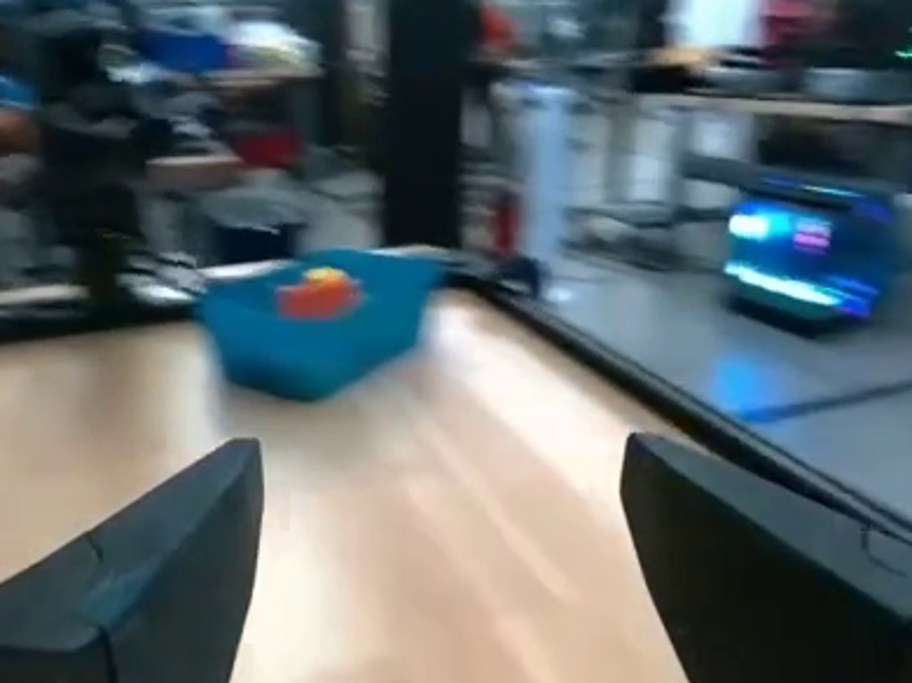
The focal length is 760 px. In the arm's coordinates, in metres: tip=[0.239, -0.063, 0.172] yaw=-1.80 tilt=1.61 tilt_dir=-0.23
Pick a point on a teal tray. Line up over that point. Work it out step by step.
Teal tray: at (314, 316)
Going straight down, the gripper lands: below the image
Error right in the image: about -0.049 m
Error up in the image: about 0.424 m
Image right, in the arm's axes = (cos(yaw), sin(yaw)) = (cos(-1.80), sin(-1.80)) = (-0.227, -0.974)
Image up, in the arm's axes = (-sin(yaw), cos(yaw)) = (0.974, -0.227)
Move = error right * image right + error up * image up = -0.049 * (-0.227, -0.974) + 0.424 * (0.974, -0.227) = (0.424, -0.049) m
Target = tip + move = (0.239, -0.063) + (0.424, -0.049) = (0.663, -0.112) m
Length of the move = sqrt(0.424^2 + (-0.049)^2) = 0.427 m
Lined up to begin with (within 0.02 m)? 0.427 >= 0.02, so no
